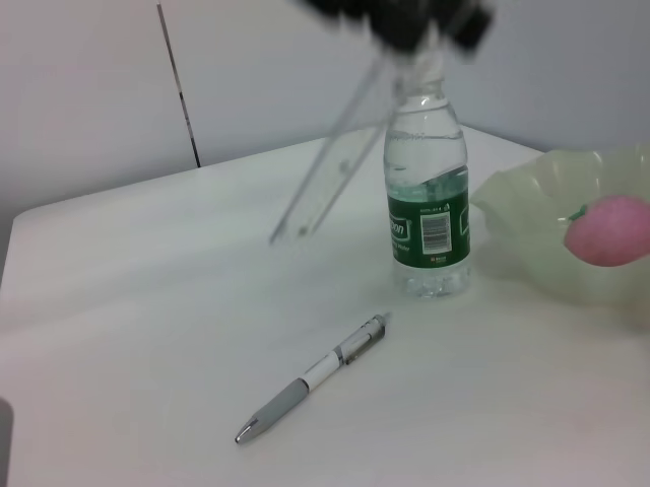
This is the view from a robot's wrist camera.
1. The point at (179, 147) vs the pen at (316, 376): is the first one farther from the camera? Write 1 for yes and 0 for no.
1
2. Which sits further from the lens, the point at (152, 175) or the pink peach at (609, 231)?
The point at (152, 175)
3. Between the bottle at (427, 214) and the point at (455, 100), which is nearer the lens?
The bottle at (427, 214)
